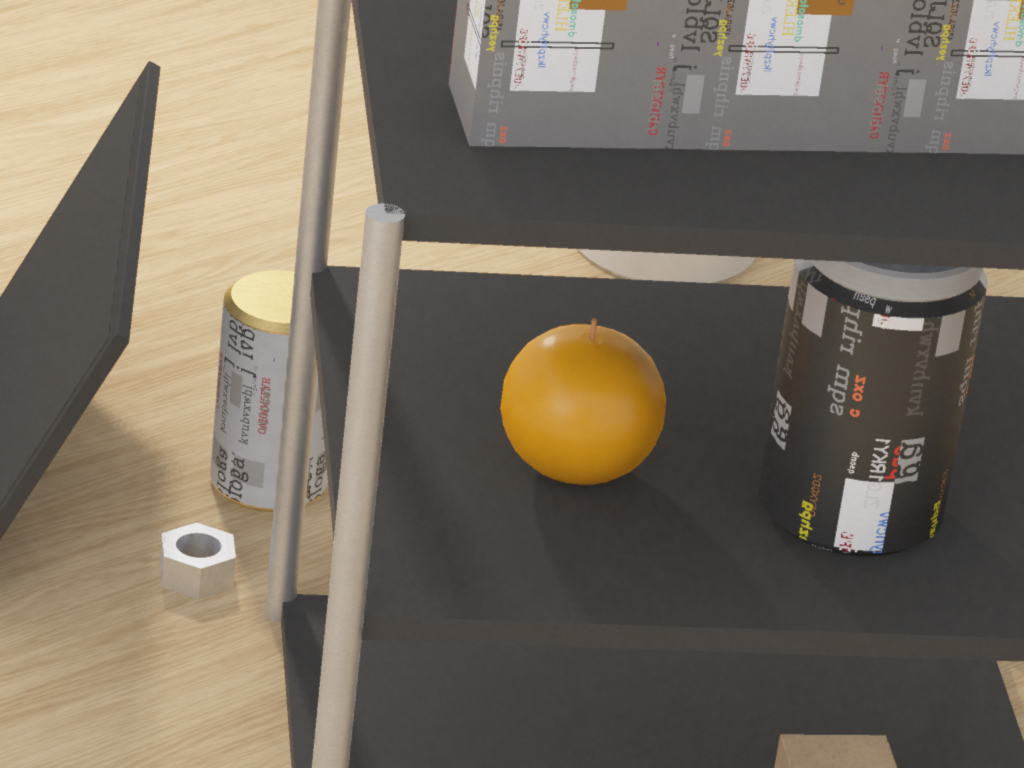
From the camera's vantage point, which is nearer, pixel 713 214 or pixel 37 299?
pixel 713 214

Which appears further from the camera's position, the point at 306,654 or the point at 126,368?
the point at 126,368

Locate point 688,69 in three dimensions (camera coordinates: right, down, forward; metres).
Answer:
(0.076, -0.135, 1.684)

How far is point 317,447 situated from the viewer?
2.18 metres

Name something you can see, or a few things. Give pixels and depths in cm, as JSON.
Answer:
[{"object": "jar", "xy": [869, 402], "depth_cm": 176.7}]

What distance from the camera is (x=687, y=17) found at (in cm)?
167.1

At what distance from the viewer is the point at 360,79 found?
8.741 feet

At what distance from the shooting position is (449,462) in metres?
1.85

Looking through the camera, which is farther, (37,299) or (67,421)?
(37,299)

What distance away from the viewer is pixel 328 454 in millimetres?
1850

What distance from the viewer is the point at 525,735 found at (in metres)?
2.01

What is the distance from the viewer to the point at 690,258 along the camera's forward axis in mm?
2447

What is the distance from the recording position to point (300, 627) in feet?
6.81

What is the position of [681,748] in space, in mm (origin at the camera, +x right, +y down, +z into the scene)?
(87, 187, 2017)

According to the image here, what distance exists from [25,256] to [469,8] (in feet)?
2.24

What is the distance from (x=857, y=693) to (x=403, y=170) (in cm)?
53.7

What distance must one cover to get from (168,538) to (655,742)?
0.971ft

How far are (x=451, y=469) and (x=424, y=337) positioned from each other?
12.2 cm
